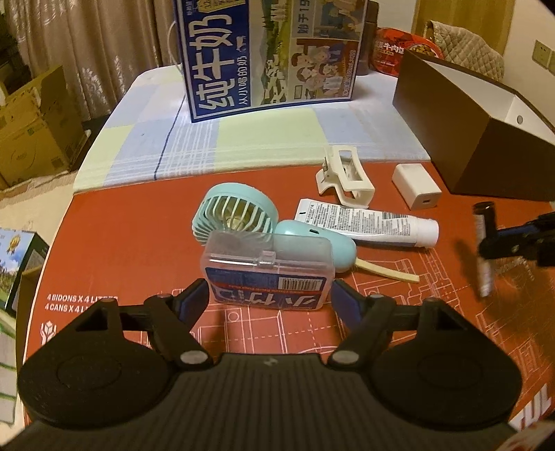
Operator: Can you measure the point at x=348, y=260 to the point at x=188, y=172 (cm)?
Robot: 20.2
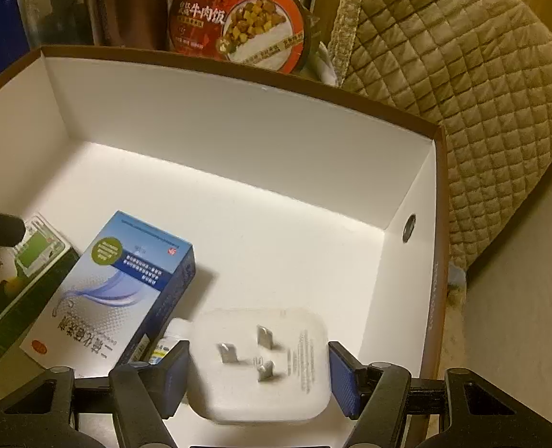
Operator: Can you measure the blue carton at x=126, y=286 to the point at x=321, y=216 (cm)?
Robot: 16.9
